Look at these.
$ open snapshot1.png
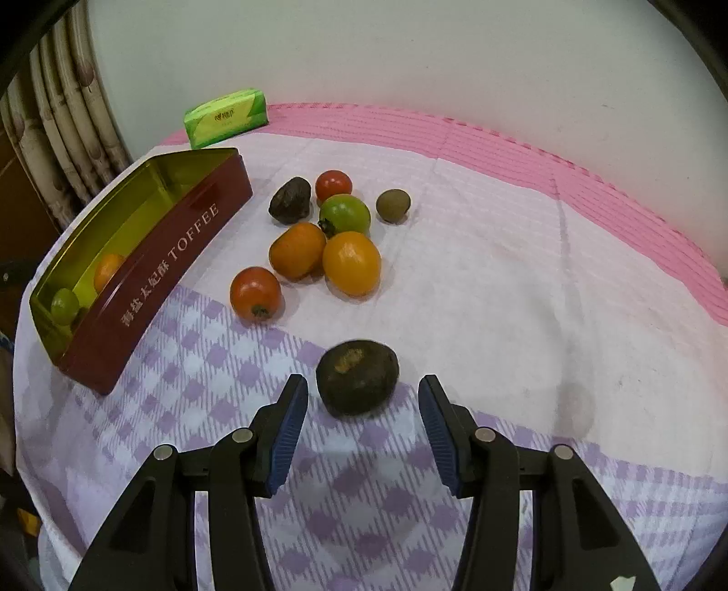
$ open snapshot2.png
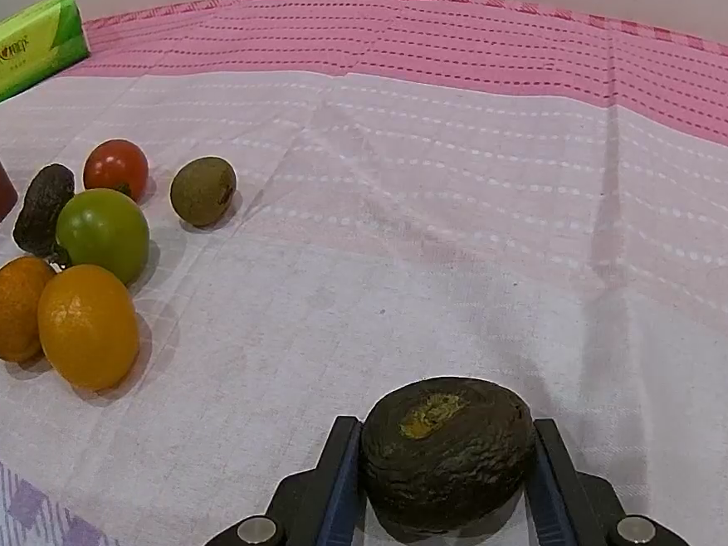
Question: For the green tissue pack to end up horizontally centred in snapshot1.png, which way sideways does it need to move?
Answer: right

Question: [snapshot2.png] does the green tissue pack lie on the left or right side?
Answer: left

